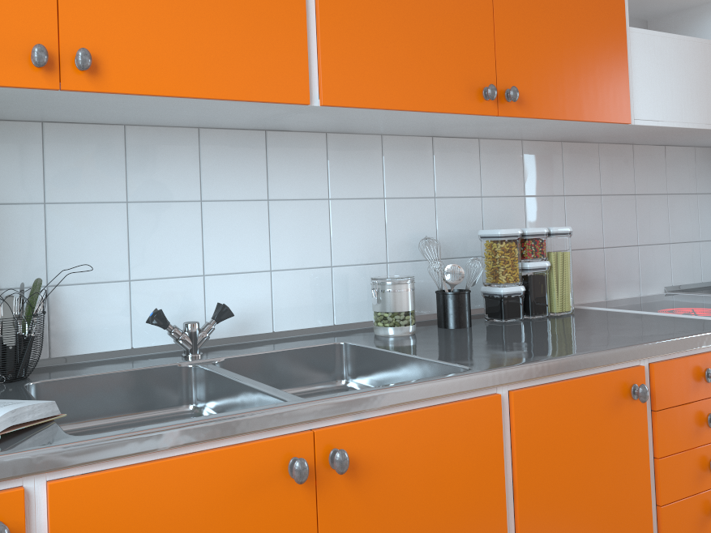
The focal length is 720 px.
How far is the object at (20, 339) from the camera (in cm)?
148.8
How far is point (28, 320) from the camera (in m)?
1.494
